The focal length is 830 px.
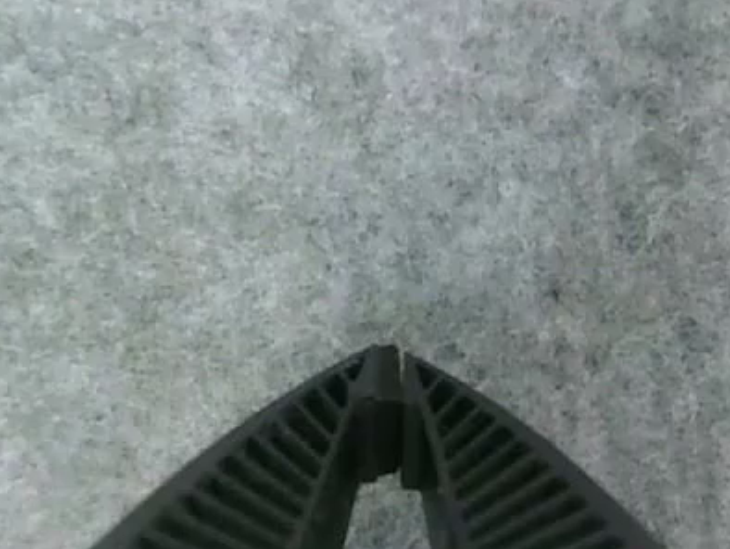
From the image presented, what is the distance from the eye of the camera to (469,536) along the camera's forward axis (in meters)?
0.089

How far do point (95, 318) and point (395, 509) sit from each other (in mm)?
58

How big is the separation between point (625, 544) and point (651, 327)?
6.2 cm

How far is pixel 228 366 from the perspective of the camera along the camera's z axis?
14.0cm

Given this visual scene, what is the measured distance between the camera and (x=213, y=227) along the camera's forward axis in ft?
0.469

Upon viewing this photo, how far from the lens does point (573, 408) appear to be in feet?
0.453

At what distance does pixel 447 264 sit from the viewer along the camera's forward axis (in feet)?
0.462

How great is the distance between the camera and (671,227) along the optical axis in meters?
0.140

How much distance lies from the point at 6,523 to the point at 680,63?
13.5cm

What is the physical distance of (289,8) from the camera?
0.480 ft

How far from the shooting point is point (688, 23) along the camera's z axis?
144 mm

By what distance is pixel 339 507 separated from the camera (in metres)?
0.107

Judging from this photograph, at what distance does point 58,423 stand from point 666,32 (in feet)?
0.401

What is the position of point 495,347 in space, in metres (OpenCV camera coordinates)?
(0.022, 0.012, 0.139)

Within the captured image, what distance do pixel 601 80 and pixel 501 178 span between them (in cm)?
2.6

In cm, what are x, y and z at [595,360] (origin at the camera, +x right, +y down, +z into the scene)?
(3.9, 1.5, 13.9)

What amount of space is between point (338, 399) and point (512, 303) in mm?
37

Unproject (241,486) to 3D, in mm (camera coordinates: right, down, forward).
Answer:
(-13, 23, 96)
